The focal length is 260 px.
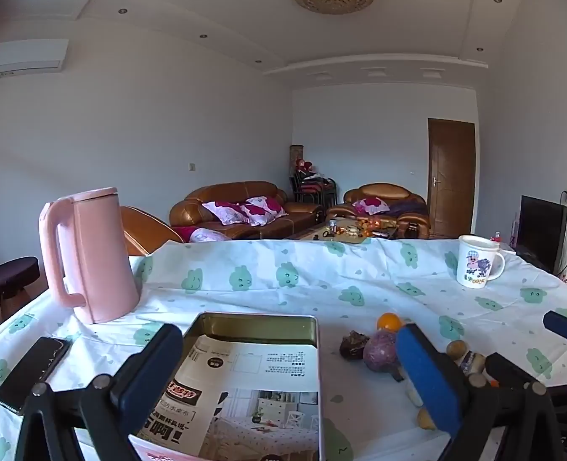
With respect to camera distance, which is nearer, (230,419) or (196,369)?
(230,419)

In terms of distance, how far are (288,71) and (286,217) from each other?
2.594 meters

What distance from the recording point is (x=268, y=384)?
23.7 centimetres

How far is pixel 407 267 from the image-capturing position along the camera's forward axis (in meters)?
0.517

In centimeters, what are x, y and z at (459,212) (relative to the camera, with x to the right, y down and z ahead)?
(300.8, -36.9, 366.8)

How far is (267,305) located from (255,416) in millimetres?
225

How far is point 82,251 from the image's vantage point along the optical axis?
1.024ft

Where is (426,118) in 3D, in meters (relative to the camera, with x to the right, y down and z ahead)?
(2.446, -1.998, 3.662)

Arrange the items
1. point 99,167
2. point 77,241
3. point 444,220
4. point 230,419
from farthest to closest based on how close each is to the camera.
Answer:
point 444,220 → point 99,167 → point 77,241 → point 230,419

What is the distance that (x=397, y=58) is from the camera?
2.902 metres

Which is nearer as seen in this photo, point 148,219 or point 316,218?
point 148,219

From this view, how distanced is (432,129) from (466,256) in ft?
14.065

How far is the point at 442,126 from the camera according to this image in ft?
11.668

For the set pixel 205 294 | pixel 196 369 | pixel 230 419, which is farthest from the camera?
pixel 205 294

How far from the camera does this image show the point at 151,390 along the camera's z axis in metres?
0.069

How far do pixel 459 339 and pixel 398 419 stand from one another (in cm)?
16.8

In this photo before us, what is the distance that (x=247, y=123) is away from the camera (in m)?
3.713

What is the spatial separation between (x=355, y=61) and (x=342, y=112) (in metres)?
1.201

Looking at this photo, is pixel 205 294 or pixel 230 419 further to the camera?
pixel 205 294

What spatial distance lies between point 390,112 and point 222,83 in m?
2.833

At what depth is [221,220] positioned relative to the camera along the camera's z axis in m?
2.566

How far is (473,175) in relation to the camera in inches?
135.42

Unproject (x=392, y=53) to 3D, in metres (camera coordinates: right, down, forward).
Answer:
(1.581, -2.687, 2.926)
